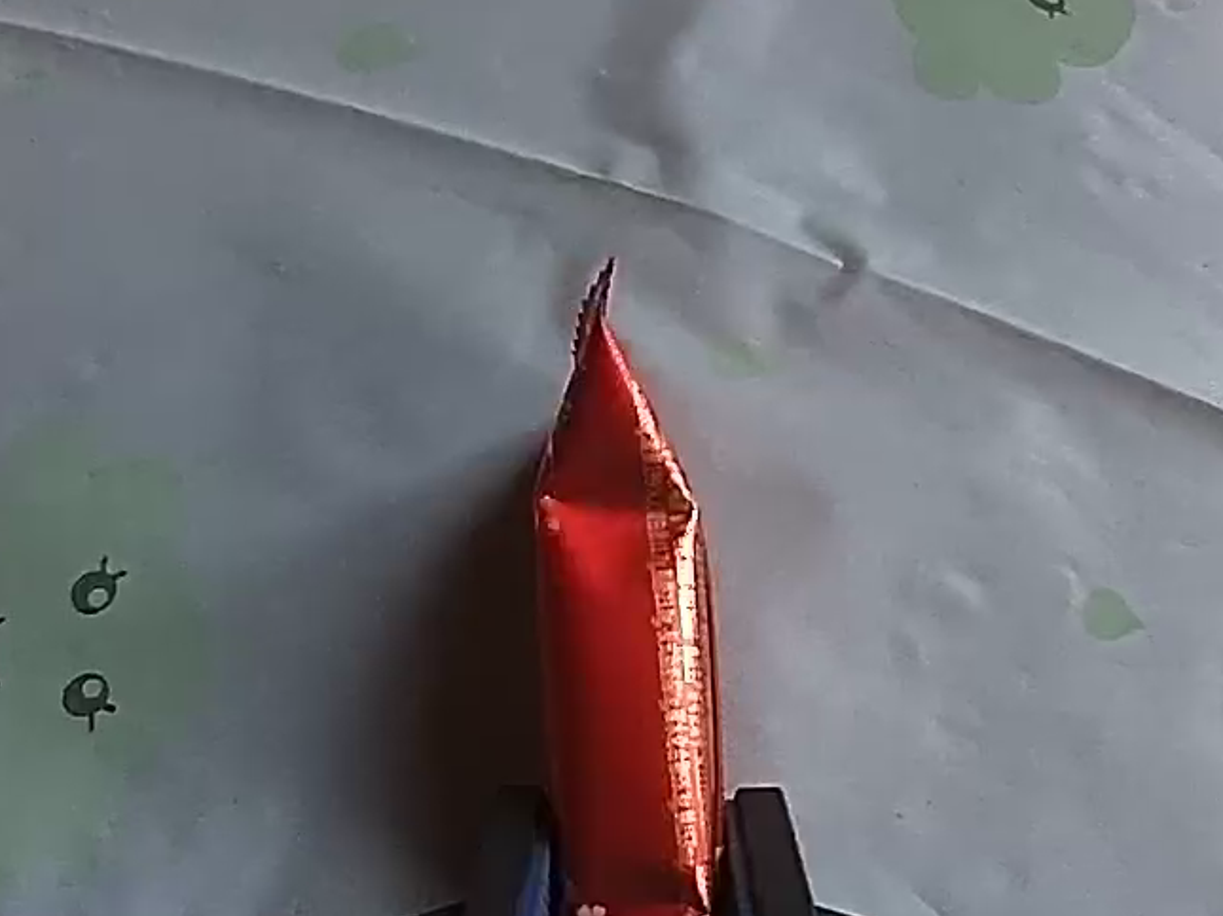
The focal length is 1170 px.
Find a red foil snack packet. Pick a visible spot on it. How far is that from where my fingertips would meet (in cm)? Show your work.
Where the fingertips would meet: at (644, 833), depth ≈ 12.9 cm
Red foil snack packet: at (630, 592), depth ≈ 11.2 cm
Ahead = object depth - fingertip depth = 11.2 - 12.9 = -1.7 cm
Right of the fingertips ≈ -0.2 cm
Down from the fingertips ≈ -2.9 cm
Total distance = √(ahead² + right² + down²) = √((-1.7)² + (-0.2)² + (-2.9)²) = 3.4 cm
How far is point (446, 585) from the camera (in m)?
0.145
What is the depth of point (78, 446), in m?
0.152
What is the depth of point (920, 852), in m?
0.132
